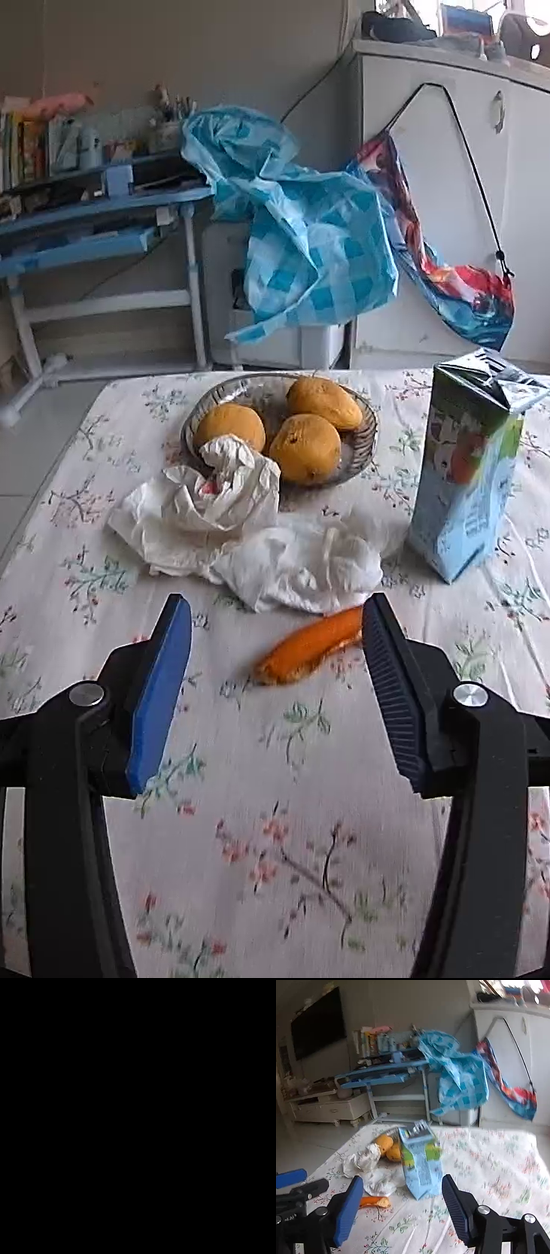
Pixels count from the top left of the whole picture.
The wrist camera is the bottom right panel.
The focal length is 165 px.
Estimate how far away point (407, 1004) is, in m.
1.14
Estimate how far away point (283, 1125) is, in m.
2.42
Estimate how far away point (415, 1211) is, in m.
0.25
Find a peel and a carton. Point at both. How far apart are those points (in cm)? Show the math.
Peel: pixel (374, 1201), depth ≈ 26.4 cm
Carton: pixel (421, 1162), depth ≈ 24.3 cm
Gap across the image ≈ 10.4 cm
Depth gap = 26.4 - 24.3 = 2.1 cm
Total distance = sqrt(gap across the image^2 + depth gap^2) = sqrt(10.4^2 + 2.1^2) = 10.6 cm
